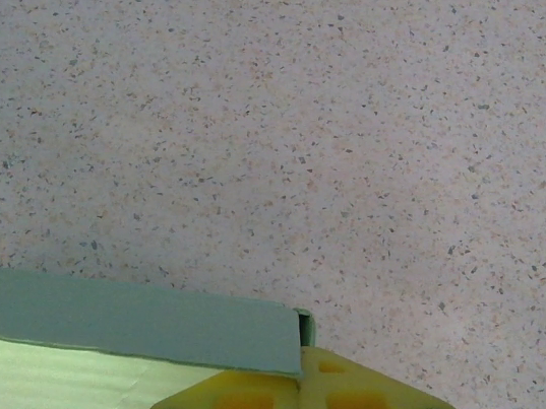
### Depth to the paper box at (x=120, y=324), please.
1. 6.9 inches
2. 1.7 inches
3. 3.4 inches
3

### How far is the spot at (x=175, y=44) from me, looking through this camera?
1. 6.5 inches
2. 4.2 inches
3. 15.7 inches
4. 10.2 inches
4

### Guess how far the spot at (x=484, y=135) is from the lens.
1. 78.3 inches
2. 19.0 inches
3. 9.4 inches
4. 38.6 inches
3

### what is distance of the spot at (x=504, y=80) to the camera
1. 16.0 inches
2. 9.9 inches
2

### Find the real distance, not the image one, between the paper box at (x=120, y=324) and the spot at (x=484, y=135).
1. 6.3 inches
2. 9.2 inches
3. 13.4 inches
4. 19.7 inches
2

### Please tell me the depth of the spot at (x=399, y=128) as seen from the camera.
1. 9.4 inches
2. 5.2 inches
1

### For this image, determine the depth of the spot at (x=540, y=49).
1. 10.2 inches
2. 26.1 inches
3. 16.3 inches
1

